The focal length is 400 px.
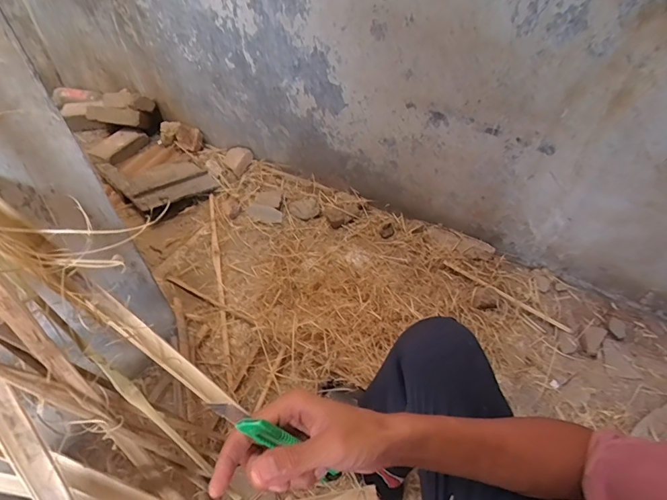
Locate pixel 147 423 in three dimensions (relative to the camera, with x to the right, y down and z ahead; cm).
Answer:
(-30.5, 28.5, 66.3)

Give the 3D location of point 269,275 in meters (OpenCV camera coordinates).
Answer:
(-0.185, 0.075, 1.176)

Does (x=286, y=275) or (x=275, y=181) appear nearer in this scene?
(x=286, y=275)

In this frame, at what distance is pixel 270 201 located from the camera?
4.480ft

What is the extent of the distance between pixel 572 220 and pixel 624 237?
0.123 m

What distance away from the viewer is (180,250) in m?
1.266

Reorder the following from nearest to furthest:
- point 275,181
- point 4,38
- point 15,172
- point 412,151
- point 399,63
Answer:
point 4,38 < point 15,172 < point 399,63 < point 412,151 < point 275,181

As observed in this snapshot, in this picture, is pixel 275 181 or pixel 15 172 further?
pixel 275 181

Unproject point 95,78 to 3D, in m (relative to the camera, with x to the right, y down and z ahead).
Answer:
(-1.006, -0.727, 1.710)

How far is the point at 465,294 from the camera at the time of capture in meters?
1.144

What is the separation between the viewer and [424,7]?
2.961ft

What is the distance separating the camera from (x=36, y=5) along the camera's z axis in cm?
156.3

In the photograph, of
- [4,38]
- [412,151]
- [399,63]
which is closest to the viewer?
[4,38]

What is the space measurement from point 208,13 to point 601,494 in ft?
4.593

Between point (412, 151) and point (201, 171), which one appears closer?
point (412, 151)

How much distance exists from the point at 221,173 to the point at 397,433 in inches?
50.99

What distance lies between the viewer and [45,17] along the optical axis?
159.5 centimetres

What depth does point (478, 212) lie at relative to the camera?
1.187 m

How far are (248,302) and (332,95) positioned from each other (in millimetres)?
647

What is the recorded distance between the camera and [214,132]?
1550 mm

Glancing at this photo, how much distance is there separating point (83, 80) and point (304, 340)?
158.3 centimetres

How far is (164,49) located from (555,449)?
155.3cm

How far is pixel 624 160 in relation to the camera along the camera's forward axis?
87.2 centimetres
